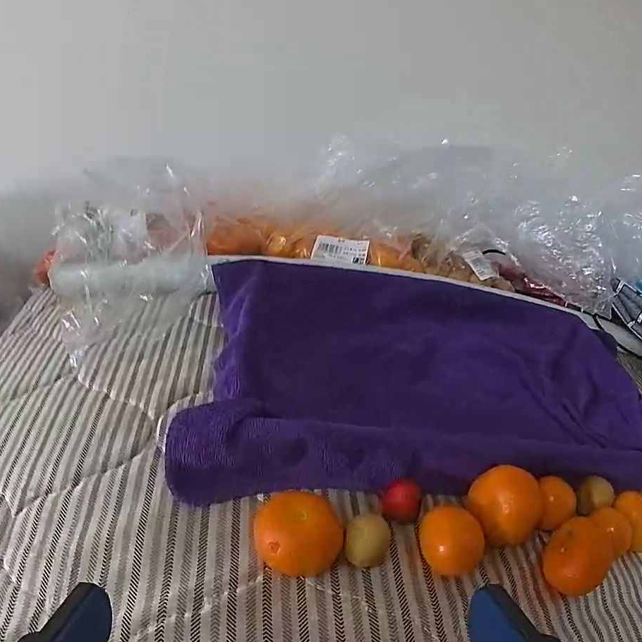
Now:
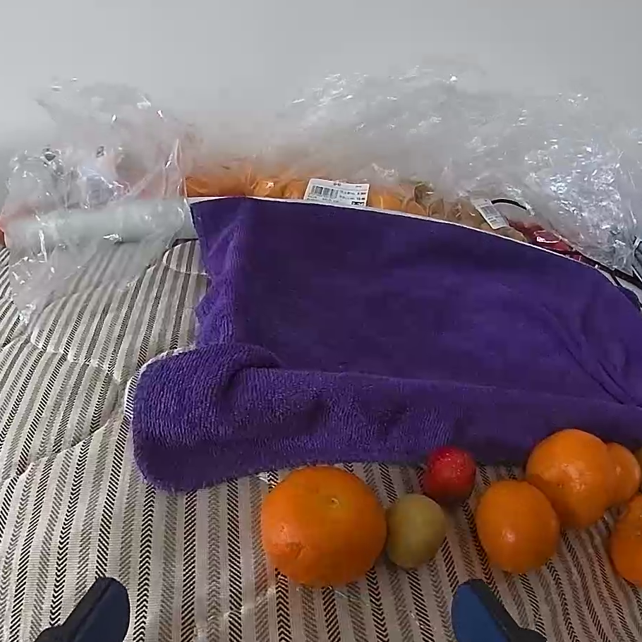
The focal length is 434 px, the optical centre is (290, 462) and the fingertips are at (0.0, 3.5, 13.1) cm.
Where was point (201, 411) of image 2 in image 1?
[214, 448]
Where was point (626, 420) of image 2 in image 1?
[566, 456]
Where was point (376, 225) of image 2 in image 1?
[370, 284]
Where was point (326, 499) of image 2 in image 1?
[296, 514]
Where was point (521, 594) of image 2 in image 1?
[454, 594]
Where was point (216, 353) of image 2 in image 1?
[226, 405]
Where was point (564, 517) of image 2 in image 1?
[491, 536]
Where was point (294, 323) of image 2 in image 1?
[291, 376]
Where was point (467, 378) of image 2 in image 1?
[430, 423]
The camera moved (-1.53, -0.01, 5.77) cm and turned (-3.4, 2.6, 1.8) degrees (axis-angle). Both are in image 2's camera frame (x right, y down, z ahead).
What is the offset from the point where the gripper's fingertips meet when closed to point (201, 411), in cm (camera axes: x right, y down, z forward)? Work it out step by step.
Match in image 1: (214, 448)
Lens distortion: small
With the camera's turn undone = (214, 448) rotated by (3.4, -2.6, -1.8) degrees = (192, 425)
Disparity in y = 425 - 411 = 14 px
Pixels from centre = 425 - 462 = -37 px
Depth = (focal length · move down - pixels from centre · move ahead) / disparity = (434 · (-0.01) - (-37) · 5.77) / 14 = (-4.34 - (-213.49)) / 14 = 209.15 / 14 = 14.9 cm
Right of the camera = (x - centre x) · depth / focal length = (201 - 290) · 14.9 / 434 = -3.1 cm
Down from the camera = (y - centre y) · depth / focal length = (411 - 462) · 14.9 / 434 = -1.8 cm
From the fingertips = (right, down, depth) - fingertips = (-3.1, -1.8, 14.9) - (0.0, 3.5, 13.1) = (-3.1, -5.3, 1.8) cm
If I closed now, would that point be between the fingertips? no
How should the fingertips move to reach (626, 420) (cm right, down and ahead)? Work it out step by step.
Match in image 1: (566, 456)
Lens distortion: too large to triangulate
Depth by eye ≈ 16.6 cm
Right of the camera ≈ 16.6 cm
Down from the camera ≈ -2.1 cm
From the fingertips = (right, down, depth) - fingertips = (16.6, -2.1, 16.6) - (0.0, 3.5, 13.1) = (16.6, -5.6, 3.5) cm
If I closed now, would that point be between the fingertips? no
